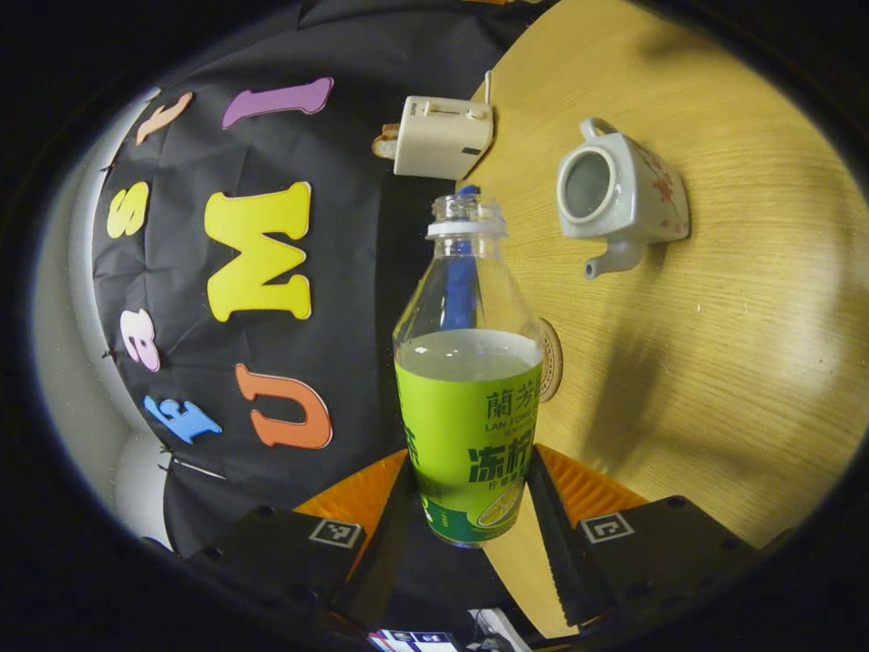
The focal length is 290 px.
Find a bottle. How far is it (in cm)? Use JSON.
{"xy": [469, 354], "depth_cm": 9.2}
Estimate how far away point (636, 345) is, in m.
0.180
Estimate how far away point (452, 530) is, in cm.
11.2
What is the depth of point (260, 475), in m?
0.643
